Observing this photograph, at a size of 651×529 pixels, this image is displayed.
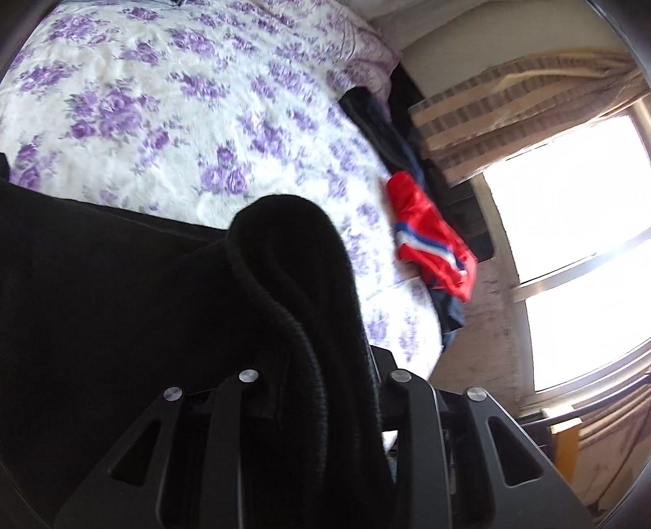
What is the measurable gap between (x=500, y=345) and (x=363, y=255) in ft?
2.730

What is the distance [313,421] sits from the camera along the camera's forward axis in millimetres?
60

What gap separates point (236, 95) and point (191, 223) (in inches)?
6.47

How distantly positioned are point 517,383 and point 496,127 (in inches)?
37.91

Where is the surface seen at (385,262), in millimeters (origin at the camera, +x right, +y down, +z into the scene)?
(86, -7, 343)

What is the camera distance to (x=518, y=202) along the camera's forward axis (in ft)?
2.390

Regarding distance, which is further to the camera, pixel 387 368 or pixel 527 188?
pixel 527 188

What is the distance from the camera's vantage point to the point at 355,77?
21.98 inches

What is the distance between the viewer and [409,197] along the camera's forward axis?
0.422 m

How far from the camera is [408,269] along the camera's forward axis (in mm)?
402

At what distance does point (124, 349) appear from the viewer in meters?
0.088

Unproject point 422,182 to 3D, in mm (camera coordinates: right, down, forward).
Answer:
(226, -196, 521)

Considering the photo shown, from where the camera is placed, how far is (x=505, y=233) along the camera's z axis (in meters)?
0.754

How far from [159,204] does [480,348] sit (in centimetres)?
101.6

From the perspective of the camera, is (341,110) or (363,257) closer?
(363,257)

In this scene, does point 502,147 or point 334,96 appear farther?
point 502,147

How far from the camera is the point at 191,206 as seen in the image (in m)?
0.146
